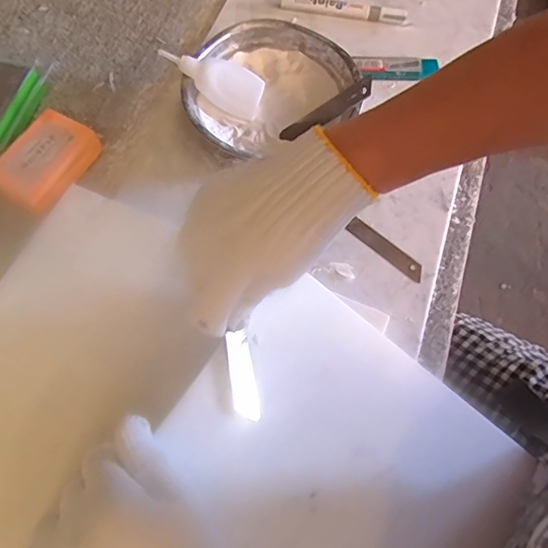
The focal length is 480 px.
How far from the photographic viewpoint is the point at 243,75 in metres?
0.447

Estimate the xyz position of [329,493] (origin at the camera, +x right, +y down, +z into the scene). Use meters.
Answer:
(0.038, 0.151, 0.326)

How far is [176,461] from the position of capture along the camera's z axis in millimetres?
285

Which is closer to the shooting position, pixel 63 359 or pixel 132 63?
pixel 63 359

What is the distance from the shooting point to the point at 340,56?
457 millimetres

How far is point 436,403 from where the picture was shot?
37.2cm

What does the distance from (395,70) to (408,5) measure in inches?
4.37

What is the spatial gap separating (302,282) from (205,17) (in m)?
0.367

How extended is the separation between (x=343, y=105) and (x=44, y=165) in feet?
0.909

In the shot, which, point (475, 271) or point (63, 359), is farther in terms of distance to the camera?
point (475, 271)

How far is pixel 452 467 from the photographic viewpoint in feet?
1.197

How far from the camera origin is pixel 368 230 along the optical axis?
435 millimetres

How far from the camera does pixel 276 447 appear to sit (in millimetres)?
319

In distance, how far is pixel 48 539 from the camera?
257 mm

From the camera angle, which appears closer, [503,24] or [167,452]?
[167,452]

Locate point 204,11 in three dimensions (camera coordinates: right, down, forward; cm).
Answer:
(-8.1, -30.4, 55.1)

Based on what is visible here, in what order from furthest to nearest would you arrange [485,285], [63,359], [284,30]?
[485,285]
[284,30]
[63,359]

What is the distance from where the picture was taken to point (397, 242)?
435mm

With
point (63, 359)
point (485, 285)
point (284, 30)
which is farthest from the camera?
point (485, 285)

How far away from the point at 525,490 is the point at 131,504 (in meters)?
0.291

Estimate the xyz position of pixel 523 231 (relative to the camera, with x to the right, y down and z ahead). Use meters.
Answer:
(0.706, -0.121, 1.348)

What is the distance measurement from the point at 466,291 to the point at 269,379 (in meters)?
1.064

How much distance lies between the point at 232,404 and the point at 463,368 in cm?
27.5
